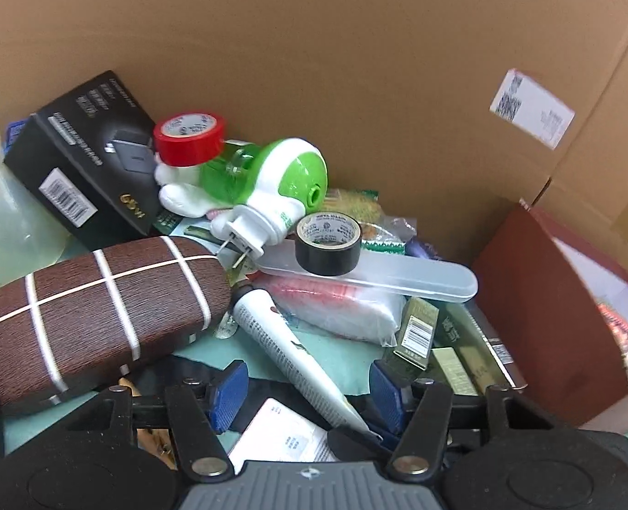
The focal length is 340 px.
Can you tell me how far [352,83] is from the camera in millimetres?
213

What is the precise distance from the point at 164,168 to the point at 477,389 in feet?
0.81

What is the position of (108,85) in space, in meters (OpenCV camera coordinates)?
(-0.140, -0.121, 0.185)

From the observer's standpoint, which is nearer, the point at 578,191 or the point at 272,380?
the point at 272,380

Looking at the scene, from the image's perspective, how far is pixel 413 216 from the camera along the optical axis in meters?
0.29

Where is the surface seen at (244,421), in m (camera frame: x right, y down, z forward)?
(-0.034, 0.080, 0.149)

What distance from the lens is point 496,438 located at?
61 mm

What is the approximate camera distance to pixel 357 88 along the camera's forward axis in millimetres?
216

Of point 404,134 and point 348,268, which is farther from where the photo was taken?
point 404,134

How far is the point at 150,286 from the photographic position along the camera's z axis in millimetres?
145

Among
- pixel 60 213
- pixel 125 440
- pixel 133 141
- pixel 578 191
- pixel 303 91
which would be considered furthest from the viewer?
pixel 578 191

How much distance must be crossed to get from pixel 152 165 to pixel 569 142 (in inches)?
13.12

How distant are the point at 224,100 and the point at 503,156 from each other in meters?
0.22

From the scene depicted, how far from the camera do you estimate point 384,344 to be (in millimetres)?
194

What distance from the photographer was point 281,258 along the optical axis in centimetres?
20.1

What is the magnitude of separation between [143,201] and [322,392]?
14.8 centimetres

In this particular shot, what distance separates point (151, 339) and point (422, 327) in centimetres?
15.6

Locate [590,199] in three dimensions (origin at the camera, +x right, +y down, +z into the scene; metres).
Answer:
(0.285, -0.064, 0.265)

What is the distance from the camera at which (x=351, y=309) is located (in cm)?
19.6

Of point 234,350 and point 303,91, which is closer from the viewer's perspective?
point 234,350

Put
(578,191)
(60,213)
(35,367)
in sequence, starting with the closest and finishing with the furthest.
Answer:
(35,367)
(60,213)
(578,191)

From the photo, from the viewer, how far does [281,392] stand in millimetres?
168

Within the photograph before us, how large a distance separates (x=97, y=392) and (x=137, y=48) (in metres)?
0.22
